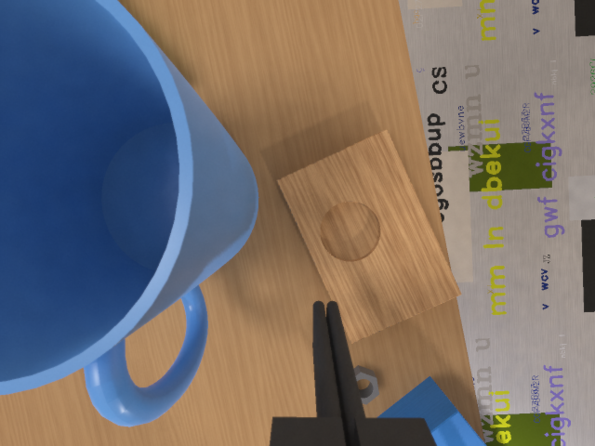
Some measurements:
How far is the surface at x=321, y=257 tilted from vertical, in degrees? 90 degrees
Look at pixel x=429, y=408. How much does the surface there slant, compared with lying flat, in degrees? 90 degrees
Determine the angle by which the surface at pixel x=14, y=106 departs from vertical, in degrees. 1 degree
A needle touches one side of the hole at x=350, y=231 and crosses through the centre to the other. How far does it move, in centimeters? 3.3 cm
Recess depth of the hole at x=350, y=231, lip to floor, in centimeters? 0.6 cm
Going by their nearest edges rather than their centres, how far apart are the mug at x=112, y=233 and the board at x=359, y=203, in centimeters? 1.1 cm
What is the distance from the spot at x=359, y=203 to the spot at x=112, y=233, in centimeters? 13.7 cm
